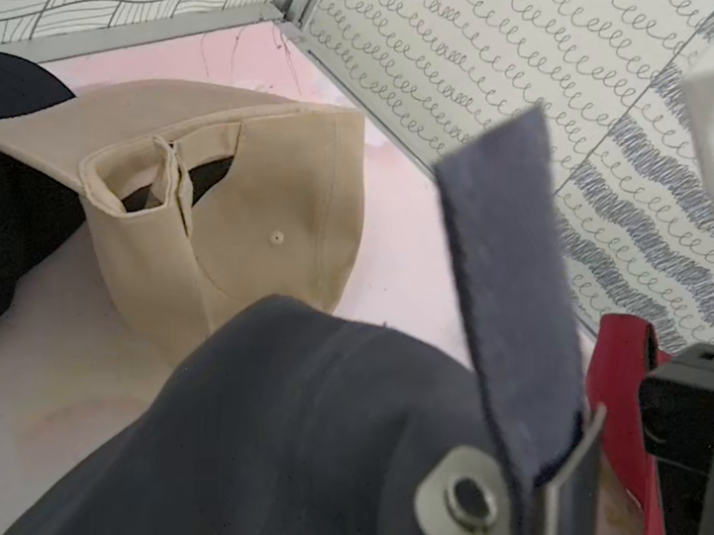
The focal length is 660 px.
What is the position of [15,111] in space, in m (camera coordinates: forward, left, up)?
(0.402, 0.201, 0.089)

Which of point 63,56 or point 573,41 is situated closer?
point 63,56

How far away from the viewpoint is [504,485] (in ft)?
0.263

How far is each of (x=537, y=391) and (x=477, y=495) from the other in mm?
20

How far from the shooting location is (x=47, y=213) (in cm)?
37.3

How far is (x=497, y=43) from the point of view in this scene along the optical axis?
625 mm

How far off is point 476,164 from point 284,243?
1.233ft

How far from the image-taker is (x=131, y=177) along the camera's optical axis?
13.02 inches

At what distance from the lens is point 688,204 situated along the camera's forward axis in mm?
582

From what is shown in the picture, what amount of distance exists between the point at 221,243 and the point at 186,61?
0.685 feet

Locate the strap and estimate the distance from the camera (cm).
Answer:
(500,255), 6.5 cm

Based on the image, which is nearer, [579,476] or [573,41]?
[579,476]

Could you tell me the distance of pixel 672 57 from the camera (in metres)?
0.542

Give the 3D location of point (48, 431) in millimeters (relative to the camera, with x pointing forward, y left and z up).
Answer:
(323, 139, -68)

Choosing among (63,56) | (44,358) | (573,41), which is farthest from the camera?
(573,41)

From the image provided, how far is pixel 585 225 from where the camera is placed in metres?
0.646

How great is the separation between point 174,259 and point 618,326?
0.304 m

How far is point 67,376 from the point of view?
342mm

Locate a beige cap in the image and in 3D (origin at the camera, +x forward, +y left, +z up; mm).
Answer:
(223, 206), at (406, 79, 37)
